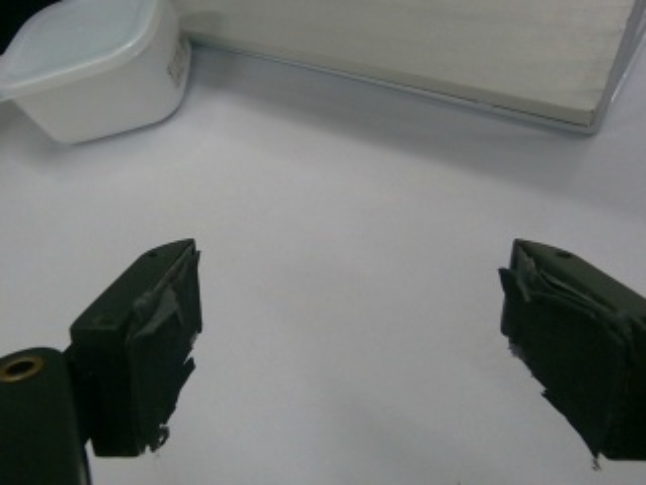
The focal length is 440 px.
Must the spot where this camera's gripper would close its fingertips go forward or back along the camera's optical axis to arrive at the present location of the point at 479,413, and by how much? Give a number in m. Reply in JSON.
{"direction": "forward", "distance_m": 0.063}

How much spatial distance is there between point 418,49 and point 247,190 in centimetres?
14.5

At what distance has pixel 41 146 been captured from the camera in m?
0.353

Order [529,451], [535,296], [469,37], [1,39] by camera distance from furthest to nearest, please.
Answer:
[1,39] → [469,37] → [529,451] → [535,296]

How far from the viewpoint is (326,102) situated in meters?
0.299

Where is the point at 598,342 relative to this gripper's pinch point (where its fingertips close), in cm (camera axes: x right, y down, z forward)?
(3.8, 1.0, -4.1)

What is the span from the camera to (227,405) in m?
0.201

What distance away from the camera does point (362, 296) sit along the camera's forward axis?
8.47 inches

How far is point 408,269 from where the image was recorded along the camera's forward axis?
0.217 metres

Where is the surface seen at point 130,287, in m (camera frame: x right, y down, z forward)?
(-0.034, 0.008, 0.078)

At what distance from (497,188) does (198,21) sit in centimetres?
30.4

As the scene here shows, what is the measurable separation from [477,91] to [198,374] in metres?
0.218

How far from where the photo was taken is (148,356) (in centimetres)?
7.2

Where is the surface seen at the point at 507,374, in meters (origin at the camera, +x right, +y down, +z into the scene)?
(0.076, 0.054, 0.181)

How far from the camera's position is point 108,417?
0.068m

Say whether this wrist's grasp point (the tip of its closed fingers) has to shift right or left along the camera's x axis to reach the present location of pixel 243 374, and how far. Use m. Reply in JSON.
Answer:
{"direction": "left", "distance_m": 0.044}

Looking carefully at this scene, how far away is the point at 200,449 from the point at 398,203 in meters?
0.155

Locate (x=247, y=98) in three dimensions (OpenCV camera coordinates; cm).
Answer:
(-5.6, -10.6, 32.2)

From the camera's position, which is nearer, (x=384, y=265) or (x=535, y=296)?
(x=535, y=296)

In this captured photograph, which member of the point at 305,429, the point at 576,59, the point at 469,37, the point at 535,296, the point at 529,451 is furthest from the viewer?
the point at 469,37

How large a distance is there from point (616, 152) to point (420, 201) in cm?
10.0

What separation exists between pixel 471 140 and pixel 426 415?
0.502ft

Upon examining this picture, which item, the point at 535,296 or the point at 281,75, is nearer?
the point at 535,296

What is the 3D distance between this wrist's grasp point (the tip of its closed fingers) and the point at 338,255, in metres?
0.119

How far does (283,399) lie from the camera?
7.76 inches

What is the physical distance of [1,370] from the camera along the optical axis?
0.063 m

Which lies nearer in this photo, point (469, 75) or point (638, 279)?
point (638, 279)
